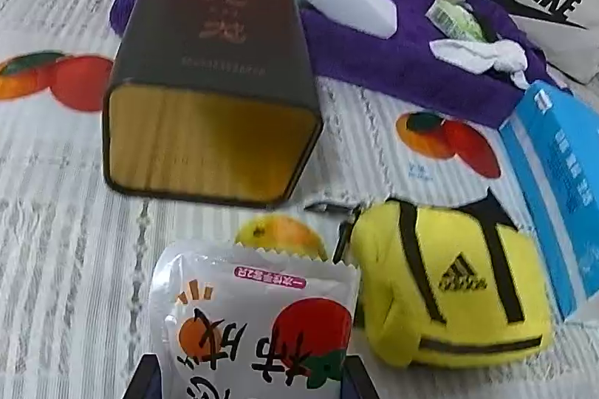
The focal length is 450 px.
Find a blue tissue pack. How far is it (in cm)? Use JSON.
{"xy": [591, 188], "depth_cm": 19.9}
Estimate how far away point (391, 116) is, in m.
0.267
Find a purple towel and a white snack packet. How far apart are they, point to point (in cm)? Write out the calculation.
Purple towel: pixel (405, 48), depth ≈ 25.3 cm
White snack packet: pixel (252, 338), depth ≈ 11.2 cm
Gap in the image plane ≈ 17.9 cm
Depth gap = 25.3 - 11.2 = 14.1 cm
Distance = sqrt(gap in the image plane^2 + depth gap^2) = sqrt(17.9^2 + 14.1^2) = 22.8 cm
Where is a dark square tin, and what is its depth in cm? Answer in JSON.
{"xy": [210, 84], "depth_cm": 14.8}
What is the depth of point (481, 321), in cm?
17.5
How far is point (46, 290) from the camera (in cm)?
15.9
